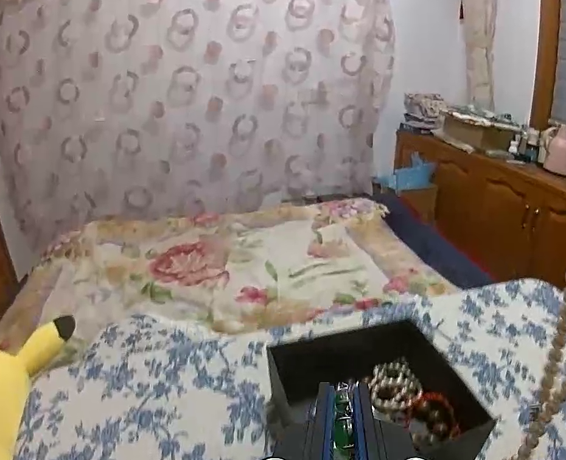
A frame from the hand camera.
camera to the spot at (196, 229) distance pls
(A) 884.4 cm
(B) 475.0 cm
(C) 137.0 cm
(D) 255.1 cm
(C)
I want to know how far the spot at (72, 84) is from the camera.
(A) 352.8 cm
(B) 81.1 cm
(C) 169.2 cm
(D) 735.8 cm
(C)
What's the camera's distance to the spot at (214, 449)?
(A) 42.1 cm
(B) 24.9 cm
(B)
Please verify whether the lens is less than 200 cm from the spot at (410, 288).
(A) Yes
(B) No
(A)
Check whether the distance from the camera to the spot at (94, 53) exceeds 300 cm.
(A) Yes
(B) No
(B)
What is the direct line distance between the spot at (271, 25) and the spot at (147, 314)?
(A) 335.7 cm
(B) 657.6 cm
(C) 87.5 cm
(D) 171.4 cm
(D)
